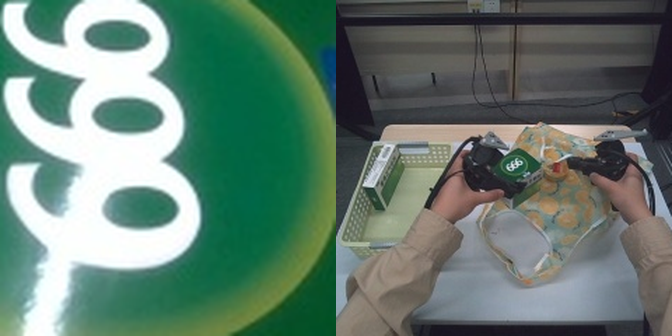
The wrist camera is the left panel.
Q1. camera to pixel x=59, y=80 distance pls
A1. 7.8 cm.

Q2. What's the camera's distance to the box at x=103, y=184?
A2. 7.2 cm.

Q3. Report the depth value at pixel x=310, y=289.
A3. 7.1 cm.

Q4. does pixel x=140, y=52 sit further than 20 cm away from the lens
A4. No.

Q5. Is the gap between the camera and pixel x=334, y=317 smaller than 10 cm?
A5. Yes.

